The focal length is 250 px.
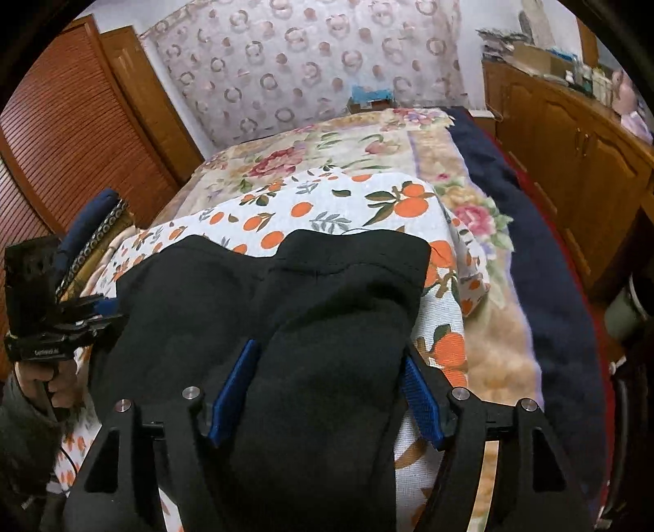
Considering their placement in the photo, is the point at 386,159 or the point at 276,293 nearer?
the point at 276,293

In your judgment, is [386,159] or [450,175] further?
[386,159]

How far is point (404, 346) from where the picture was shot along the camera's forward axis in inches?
4.03

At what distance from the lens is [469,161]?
2.125 ft

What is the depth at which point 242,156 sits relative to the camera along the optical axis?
1181 millimetres

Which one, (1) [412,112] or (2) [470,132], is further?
(1) [412,112]

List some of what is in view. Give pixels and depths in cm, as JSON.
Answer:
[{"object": "black garment", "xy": [327, 311], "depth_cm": 11.4}, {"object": "dark blue blanket", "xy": [544, 266], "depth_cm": 37.9}]

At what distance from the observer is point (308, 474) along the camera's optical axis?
0.226 feet

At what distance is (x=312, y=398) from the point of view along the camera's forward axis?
3.37 inches

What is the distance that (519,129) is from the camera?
3.313 feet

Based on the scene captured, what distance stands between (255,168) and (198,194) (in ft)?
0.986

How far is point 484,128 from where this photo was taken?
1.354m

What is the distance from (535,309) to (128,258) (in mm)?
698

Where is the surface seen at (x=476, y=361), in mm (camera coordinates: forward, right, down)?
(333, 231, 126)

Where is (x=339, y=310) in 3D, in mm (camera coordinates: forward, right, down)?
(114, 6, 14)

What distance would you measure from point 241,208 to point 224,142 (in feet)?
7.360

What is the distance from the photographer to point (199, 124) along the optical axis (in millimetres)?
1802

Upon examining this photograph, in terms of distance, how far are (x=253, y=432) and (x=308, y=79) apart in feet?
6.899
